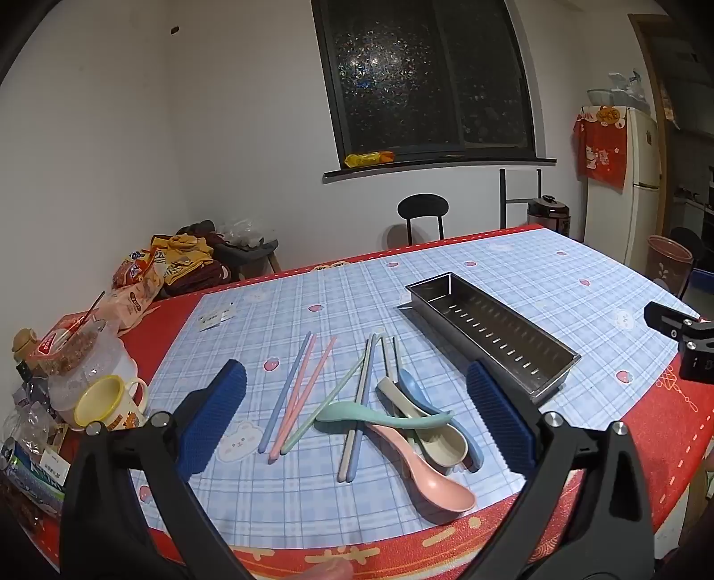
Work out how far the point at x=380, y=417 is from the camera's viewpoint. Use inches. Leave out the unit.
10
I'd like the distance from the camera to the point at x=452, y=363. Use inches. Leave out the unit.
13
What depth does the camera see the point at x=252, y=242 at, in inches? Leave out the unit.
44
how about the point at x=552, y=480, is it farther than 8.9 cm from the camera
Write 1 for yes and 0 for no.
0
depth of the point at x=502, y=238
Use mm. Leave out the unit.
697
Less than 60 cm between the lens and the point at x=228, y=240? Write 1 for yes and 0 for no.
0
